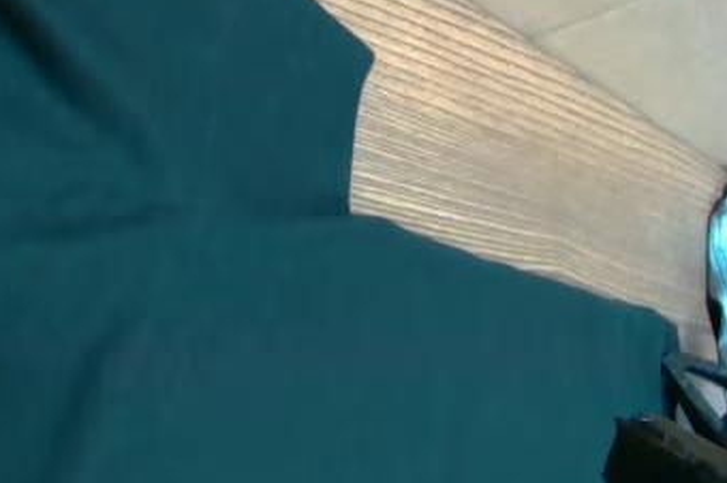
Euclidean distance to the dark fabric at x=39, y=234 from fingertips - 148 millimeters
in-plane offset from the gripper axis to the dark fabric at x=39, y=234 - left 78 millimeters, then down 37 millimeters
